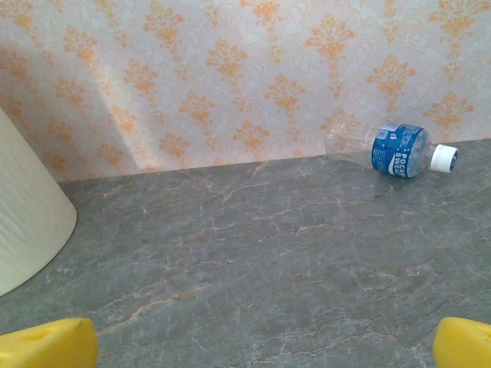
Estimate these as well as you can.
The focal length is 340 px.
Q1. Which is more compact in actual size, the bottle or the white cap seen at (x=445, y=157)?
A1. the white cap

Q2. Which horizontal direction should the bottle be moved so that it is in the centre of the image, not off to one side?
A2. left

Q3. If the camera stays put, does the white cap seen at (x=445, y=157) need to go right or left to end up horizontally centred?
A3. left

